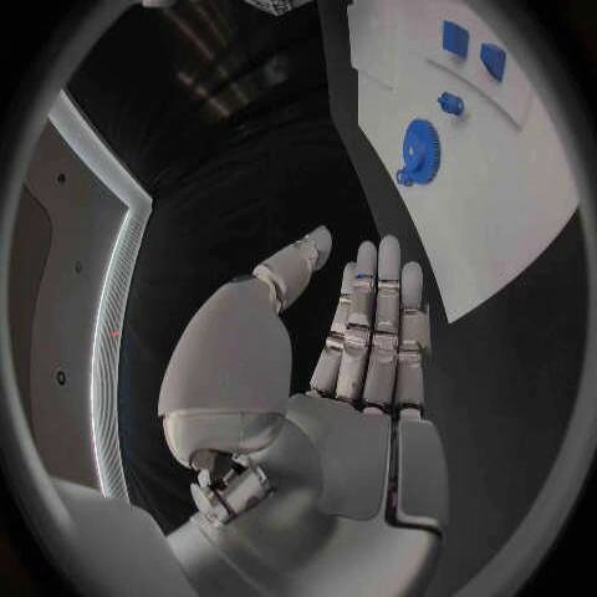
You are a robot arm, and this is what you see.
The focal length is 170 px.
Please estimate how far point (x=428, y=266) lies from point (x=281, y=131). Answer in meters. Looks like 1.110 meters.
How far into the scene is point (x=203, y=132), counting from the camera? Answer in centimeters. Its depth is about 87.9 centimeters.
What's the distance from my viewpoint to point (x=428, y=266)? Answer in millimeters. It's 200 millimeters away.
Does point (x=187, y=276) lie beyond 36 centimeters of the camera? yes
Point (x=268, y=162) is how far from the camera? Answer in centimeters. 87.0 centimeters, roughly.
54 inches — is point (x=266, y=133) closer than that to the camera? yes
